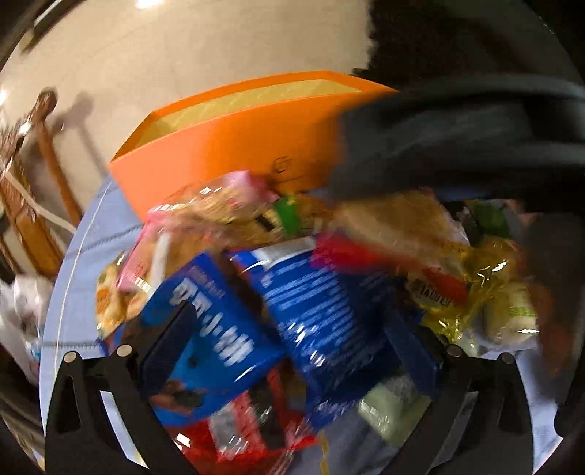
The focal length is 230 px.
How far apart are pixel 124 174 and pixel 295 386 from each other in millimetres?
229

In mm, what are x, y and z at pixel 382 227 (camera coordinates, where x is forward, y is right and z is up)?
(108, 48, 7)

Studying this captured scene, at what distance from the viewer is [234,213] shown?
18.8 cm

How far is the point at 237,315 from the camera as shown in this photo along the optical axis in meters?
0.11

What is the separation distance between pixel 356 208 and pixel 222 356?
103 millimetres

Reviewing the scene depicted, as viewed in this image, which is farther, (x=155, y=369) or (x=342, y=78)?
(x=342, y=78)

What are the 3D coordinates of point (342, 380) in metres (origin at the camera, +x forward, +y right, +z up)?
(0.090, 0.025, -0.066)

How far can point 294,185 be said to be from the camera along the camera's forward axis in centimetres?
26.0

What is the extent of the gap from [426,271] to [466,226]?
0.12 m

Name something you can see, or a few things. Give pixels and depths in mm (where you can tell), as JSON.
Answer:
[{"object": "wooden chair", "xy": [29, 190]}, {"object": "blue striped tablecloth", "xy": [84, 233]}, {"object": "dark sleeve", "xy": [457, 136], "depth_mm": 39}, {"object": "open orange box", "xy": [233, 146], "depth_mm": 198}, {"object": "red pack", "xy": [241, 428], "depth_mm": 82}]

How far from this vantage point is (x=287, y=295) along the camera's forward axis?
0.328 ft

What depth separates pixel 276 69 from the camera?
1.340 feet

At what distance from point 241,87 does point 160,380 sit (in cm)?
41.5

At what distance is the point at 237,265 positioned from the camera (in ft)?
0.37

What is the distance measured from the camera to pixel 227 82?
40.7 centimetres

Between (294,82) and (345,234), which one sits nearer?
(345,234)

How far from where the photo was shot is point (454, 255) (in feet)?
0.34

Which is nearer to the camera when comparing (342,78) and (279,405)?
(279,405)
